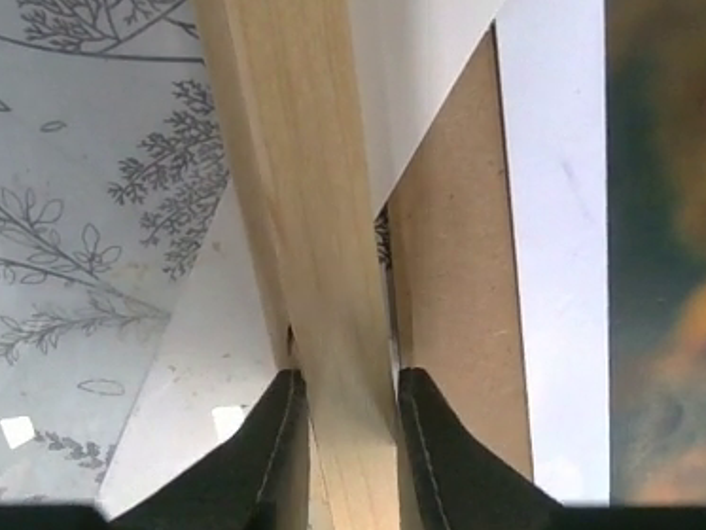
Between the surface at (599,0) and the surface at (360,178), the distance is 0.045 metres.
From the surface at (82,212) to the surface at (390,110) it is 0.054 metres.
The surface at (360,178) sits 0.112 metres from the camera.
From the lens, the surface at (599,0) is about 0.119 metres away.
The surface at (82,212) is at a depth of 0.136 metres.
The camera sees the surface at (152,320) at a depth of 0.148 metres.
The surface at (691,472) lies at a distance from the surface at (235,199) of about 0.117 metres.
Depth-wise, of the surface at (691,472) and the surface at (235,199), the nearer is the surface at (235,199).
